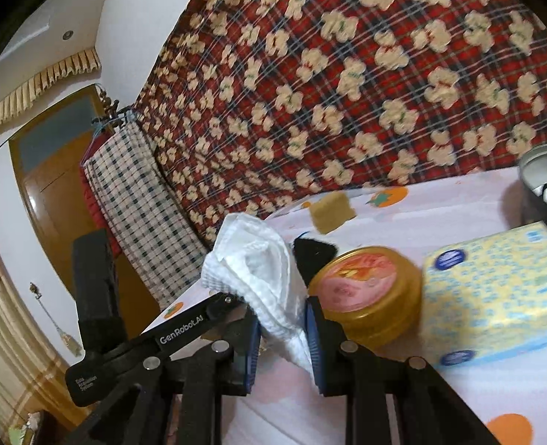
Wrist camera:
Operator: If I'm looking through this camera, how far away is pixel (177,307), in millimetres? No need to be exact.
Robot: 495 mm
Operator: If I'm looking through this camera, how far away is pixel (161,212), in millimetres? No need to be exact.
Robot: 1032 mm
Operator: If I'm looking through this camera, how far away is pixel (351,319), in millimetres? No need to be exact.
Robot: 150 mm
